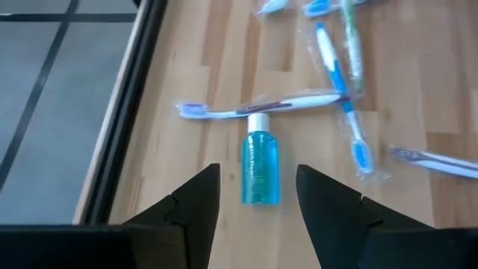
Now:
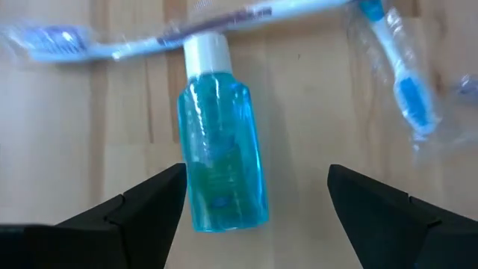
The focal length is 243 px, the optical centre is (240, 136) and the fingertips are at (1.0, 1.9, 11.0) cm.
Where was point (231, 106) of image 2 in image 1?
[266, 146]
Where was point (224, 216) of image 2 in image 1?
[256, 196]
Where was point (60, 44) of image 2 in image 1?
[193, 111]
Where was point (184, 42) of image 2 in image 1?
[248, 115]
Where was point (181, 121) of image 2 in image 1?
[242, 151]
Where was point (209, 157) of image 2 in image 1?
[253, 168]
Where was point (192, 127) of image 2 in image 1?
[247, 154]
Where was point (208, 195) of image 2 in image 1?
[251, 186]
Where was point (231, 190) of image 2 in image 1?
[261, 184]
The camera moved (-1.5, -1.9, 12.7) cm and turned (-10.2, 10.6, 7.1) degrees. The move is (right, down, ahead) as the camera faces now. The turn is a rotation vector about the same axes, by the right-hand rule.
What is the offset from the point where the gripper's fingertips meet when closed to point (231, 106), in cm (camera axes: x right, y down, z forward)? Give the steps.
Same point in image 1: (266, 146)
Lens distortion: small, but the point shifts too little to triangulate reliably
Depth by eye ~ 10.6 cm
Right of the camera = (x - centre x) * depth / focal length = (231 - 240) * 10.6 / 243 = -0.4 cm
Down from the camera = (y - centre y) * depth / focal length = (106 - 136) * 10.6 / 243 = -1.3 cm
From the fingertips = (right, down, depth) - fingertips = (-0.4, -1.3, 10.6) - (1.0, 1.9, 11.0) = (-1.4, -3.2, -0.4) cm
Would closing now pinch that exact spot? no
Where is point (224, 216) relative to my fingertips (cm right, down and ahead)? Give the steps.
Same point in image 1: (256, 196)
Lens distortion: small
With the camera's turn undone = (256, 196) rotated by (10.2, -10.6, -7.1) degrees = (216, 152)
Parallax in y = 152 - 216 = -64 px
Pixels from centre = 152 - 136 = 16 px
Depth = (focal length * move down - pixels from centre * move ahead) / parallax = (243 * (-1.9) - 16 * 12.7) / (-64) = (-461.7 - 203.2) / (-64) = -664.9 / (-64) = 10.4 cm
Right of the camera = (x - centre x) * depth / focal length = (224 - 240) * 10.4 / 243 = -0.7 cm
Down from the camera = (y - centre y) * depth / focal length = (216 - 136) * 10.4 / 243 = 3.4 cm
From the fingertips = (right, down, depth) - fingertips = (-0.7, 3.4, 10.4) - (1.0, 1.9, 11.0) = (-1.7, 1.5, -0.6) cm
Would closing now pinch that exact spot? maybe
